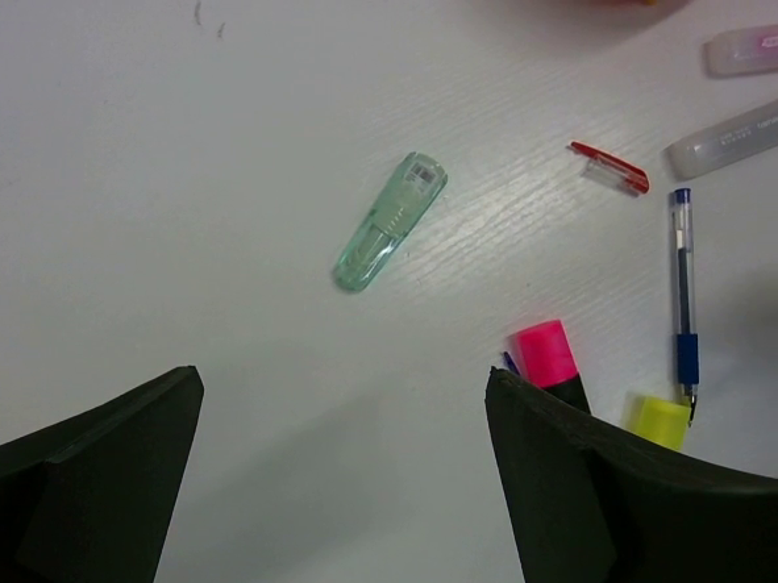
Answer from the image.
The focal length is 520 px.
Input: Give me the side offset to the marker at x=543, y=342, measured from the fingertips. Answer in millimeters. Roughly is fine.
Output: right 108 millimeters
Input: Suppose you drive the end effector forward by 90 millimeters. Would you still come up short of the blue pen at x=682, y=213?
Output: yes
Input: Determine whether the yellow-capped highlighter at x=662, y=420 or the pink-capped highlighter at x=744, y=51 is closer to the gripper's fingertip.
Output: the yellow-capped highlighter
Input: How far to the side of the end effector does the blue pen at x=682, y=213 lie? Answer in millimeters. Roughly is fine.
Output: right 195 millimeters
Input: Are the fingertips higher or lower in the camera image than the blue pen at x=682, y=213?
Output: lower
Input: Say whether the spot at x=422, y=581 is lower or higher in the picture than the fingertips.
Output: lower
